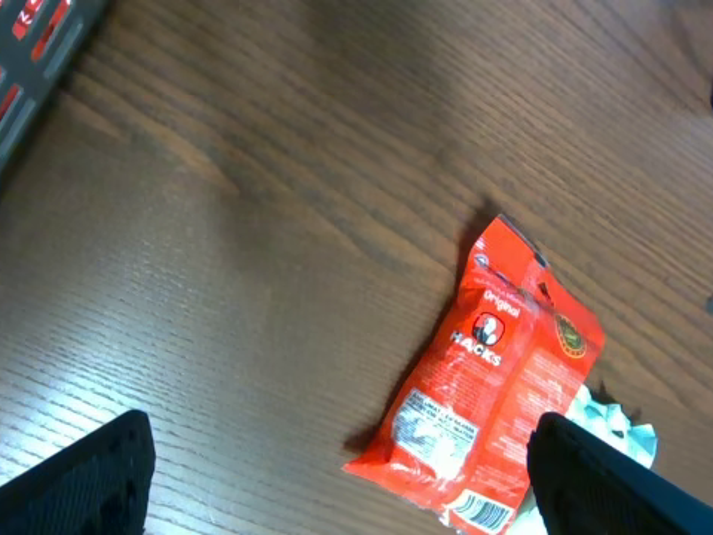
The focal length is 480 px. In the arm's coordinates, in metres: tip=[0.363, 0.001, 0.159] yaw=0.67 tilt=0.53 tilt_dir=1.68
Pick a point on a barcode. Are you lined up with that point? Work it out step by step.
Barcode: pixel (477, 510)
Where the gripper would land: (241, 325)
Gap right in the image ≈ 0.128 m
Gap up in the image ≈ -0.104 m
Image right, in the arm's axes = (cos(yaw), sin(yaw)) = (cos(0.67), sin(0.67)) = (0.784, 0.621)
Image up, in the arm's axes = (-sin(yaw), cos(yaw)) = (-0.621, 0.784)
Move = gap right × image right + gap up × image up = 0.128 × (0.784, 0.621) + (-0.104) × (-0.621, 0.784) = (0.165, -0.002) m
Target = tip + move = (0.363, 0.001) + (0.165, -0.002) = (0.528, -0.001) m
Distance to move = √(0.165² + (-0.002)²) = 0.165 m
Lined up (within 0.02 m)? 0.165 ≥ 0.02, so no
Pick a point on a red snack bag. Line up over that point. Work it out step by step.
Red snack bag: pixel (510, 355)
Where the gripper would land: (241, 325)
Gap right in the image ≈ 0.141 m
Gap up in the image ≈ -0.016 m
Image right, in the arm's axes = (cos(yaw), sin(yaw)) = (cos(0.67), sin(0.67)) = (0.784, 0.621)
Image up, in the arm's axes = (-sin(yaw), cos(yaw)) = (-0.621, 0.784)
Move = gap right × image right + gap up × image up = 0.141 × (0.784, 0.621) + (-0.016) × (-0.621, 0.784) = (0.120, 0.075) m
Target = tip + move = (0.363, 0.001) + (0.120, 0.075) = (0.483, 0.076) m
Distance to move = √(0.120² + 0.075²) = 0.142 m
Lined up already (within 0.02 m)? 0.142 ≥ 0.02, so no
